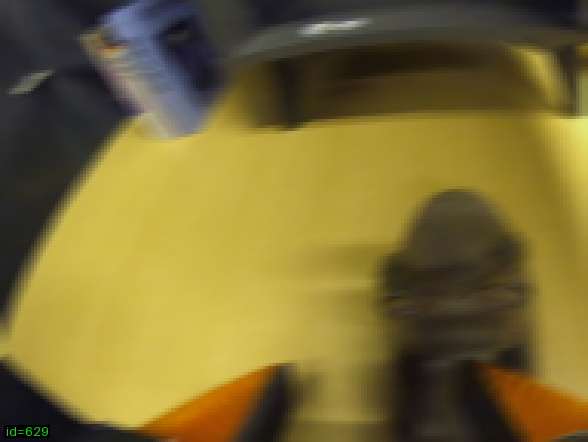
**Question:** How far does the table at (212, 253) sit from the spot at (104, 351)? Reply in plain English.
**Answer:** ~18.5 centimetres

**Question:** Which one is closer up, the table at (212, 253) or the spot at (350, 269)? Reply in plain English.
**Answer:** The spot at (350, 269) is closer.

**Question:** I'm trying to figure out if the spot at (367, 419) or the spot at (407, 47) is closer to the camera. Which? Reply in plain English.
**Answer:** The spot at (367, 419), I think.

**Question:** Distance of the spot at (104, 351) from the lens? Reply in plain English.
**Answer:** 32.8 centimetres, roughly.

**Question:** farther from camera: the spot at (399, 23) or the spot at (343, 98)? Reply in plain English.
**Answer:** The spot at (343, 98), by depth.

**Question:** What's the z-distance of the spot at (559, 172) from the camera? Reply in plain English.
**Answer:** The spot at (559, 172) sits about 24.6 centimetres away.

